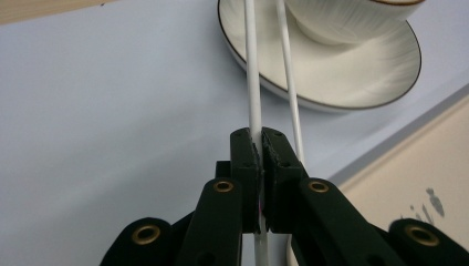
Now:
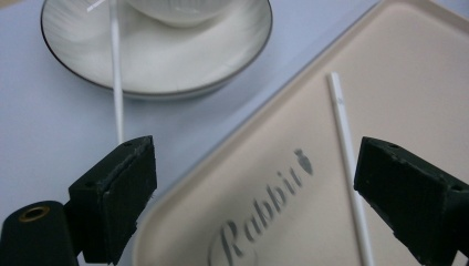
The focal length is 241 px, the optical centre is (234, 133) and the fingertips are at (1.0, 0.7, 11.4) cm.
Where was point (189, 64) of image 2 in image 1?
[329, 80]
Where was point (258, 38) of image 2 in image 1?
[401, 71]
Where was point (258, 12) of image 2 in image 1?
[400, 46]
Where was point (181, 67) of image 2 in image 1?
[322, 80]
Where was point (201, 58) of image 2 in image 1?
[340, 77]
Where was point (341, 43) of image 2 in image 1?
out of view
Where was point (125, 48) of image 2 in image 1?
[278, 50]
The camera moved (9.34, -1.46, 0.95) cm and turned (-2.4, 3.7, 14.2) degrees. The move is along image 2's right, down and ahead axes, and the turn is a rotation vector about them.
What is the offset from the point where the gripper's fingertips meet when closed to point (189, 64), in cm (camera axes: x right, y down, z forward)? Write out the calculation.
Same point in image 1: (329, 80)
Lens distortion: small
Corrected for the turn = (329, 80) rotated by (2.4, -3.7, -14.2) degrees = (296, 51)
Parallax in x = 296 - 189 = 107 px
Pixels from centre = 296 - 234 = 62 px
Depth = (focal length · move right - pixels from centre · move ahead) / parallax = (241 · 9.34 - 62 · 0.95) / 107 = (2250.94 - 58.9) / 107 = 2192.04 / 107 = 20.5 cm
Right of the camera = (x - centre x) · depth / focal length = (189 - 234) · 20.5 / 241 = -3.8 cm
Down from the camera = (y - centre y) · depth / focal length = (64 - 133) · 20.5 / 241 = -5.9 cm
Offset = (right, down, depth) - fingertips = (-3.8, -5.9, 20.5) - (1.0, 0.7, 11.4) = (-4.8, -6.6, 9.1) cm
Is that point where the fingertips would close? no
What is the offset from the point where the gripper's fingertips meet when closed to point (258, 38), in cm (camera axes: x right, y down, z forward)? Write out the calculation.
Same point in image 1: (401, 71)
Lens distortion: small
Corrected for the turn = (401, 71) rotated by (2.4, -3.7, -14.2) degrees = (361, 26)
Parallax in x = 361 - 258 = 103 px
Pixels from centre = 361 - 234 = 127 px
Depth = (focal length · move right - pixels from centre · move ahead) / parallax = (241 · 9.34 - 127 · 0.95) / 103 = (2250.94 - 120.65) / 103 = 2130.29 / 103 = 20.7 cm
Right of the camera = (x - centre x) · depth / focal length = (258 - 234) · 20.7 / 241 = 2.1 cm
Down from the camera = (y - centre y) · depth / focal length = (38 - 133) · 20.7 / 241 = -8.2 cm
Offset = (right, down, depth) - fingertips = (2.1, -8.2, 20.7) - (1.0, 0.7, 11.4) = (1.1, -8.9, 9.3) cm
Is that point where the fingertips would close? no
